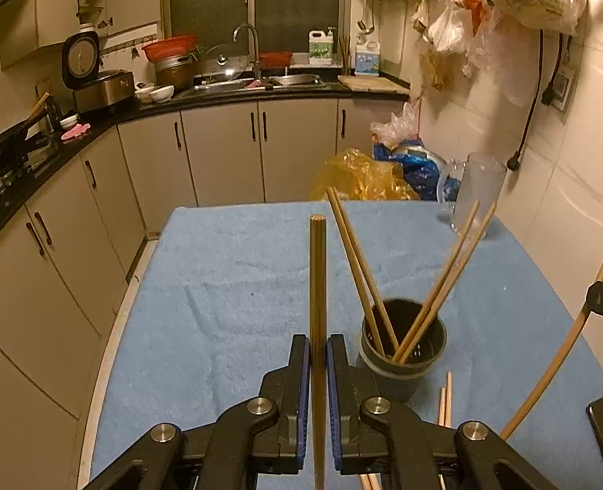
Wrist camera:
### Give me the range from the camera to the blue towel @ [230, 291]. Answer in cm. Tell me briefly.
43.7 cm or so.

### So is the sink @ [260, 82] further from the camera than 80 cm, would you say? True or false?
True

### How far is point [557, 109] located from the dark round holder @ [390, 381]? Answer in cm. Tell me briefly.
I get 68.0 cm.

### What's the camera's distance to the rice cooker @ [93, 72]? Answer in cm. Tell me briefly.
About 119.6 cm from the camera.

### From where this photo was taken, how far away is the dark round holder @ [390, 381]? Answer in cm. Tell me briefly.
Somewhere near 26.0 cm.

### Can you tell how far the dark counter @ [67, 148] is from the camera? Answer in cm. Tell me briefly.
The depth is 94.3 cm.

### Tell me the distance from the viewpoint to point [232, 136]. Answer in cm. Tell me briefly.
I'd estimate 139.2 cm.

